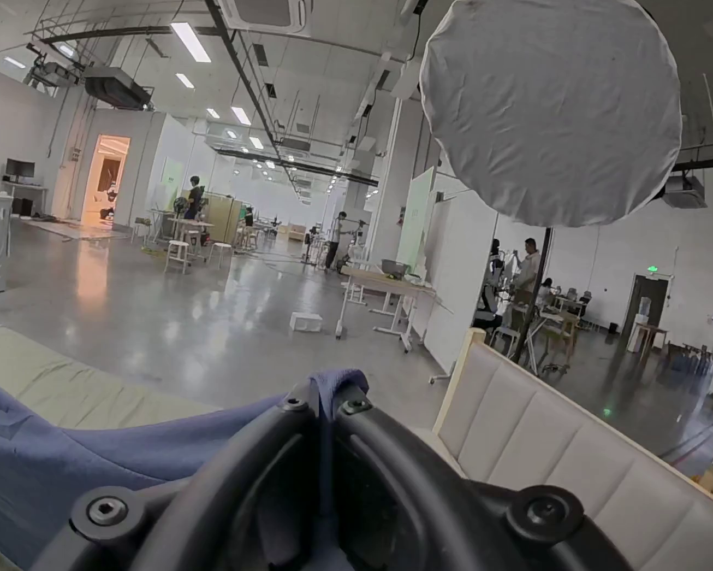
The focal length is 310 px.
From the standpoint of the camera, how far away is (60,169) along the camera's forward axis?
4395mm

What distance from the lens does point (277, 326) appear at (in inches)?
125.19

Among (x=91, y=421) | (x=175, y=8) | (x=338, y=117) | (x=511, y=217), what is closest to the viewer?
(x=91, y=421)

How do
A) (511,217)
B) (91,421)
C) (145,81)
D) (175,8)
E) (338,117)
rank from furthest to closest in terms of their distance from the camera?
(338,117) > (145,81) > (175,8) > (511,217) > (91,421)

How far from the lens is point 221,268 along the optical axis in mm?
5089

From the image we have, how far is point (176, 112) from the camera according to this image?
615.1 centimetres

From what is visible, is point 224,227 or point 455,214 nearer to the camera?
point 455,214

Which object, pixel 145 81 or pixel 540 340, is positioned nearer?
pixel 540 340

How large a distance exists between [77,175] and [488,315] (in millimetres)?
9197

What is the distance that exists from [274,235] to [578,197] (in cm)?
671.7

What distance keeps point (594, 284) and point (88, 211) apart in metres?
12.850

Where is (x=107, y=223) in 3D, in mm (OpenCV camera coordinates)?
(-5873, -1340, 5649)

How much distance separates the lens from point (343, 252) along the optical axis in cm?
731.5

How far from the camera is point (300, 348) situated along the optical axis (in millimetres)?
2753

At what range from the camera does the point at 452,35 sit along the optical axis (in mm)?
673

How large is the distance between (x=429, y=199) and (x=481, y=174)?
2.919m

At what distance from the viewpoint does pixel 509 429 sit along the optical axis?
679mm

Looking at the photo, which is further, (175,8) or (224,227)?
(224,227)

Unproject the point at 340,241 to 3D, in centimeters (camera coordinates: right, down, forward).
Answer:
(-36.5, -103.3, 729.4)

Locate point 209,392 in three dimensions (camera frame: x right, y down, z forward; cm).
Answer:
(-86.4, 66.4, 166.3)

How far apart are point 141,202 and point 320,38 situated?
5.230m

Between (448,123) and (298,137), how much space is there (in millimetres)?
7211

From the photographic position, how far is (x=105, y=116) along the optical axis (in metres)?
4.929
